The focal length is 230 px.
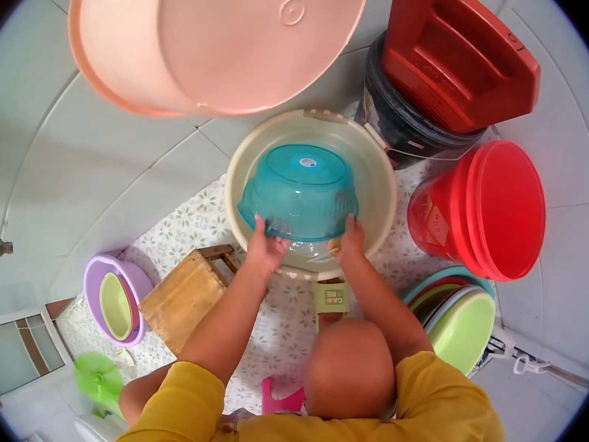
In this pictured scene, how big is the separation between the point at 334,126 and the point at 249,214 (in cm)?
34.5

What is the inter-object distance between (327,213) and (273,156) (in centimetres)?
20.1

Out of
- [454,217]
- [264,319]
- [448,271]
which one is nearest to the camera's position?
[454,217]

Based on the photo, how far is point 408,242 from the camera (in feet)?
2.281

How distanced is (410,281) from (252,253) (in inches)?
22.06

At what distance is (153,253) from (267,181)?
1.902 feet

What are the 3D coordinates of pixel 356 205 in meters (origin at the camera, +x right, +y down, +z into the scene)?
(0.158, -0.040, 0.565)

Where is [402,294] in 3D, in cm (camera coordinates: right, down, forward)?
(36.5, 24.9, 67.4)

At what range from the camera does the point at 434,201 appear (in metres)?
0.502

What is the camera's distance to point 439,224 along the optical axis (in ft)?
1.542

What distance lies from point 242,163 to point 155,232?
1.558 feet

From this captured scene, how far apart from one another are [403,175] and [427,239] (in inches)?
9.90

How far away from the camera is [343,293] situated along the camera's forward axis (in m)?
0.623

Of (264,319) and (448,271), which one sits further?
(264,319)

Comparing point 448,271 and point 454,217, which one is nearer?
point 454,217

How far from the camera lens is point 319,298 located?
0.635 m

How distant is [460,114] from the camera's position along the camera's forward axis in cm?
25.5

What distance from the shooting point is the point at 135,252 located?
2.428 ft

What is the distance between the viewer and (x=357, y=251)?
0.442 meters

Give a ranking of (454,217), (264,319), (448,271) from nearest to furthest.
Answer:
1. (454,217)
2. (448,271)
3. (264,319)

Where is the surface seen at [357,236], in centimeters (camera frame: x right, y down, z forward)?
(13.5, 3.3, 47.0)

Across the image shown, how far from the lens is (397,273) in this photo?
686mm

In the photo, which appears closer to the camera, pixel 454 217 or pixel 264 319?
pixel 454 217
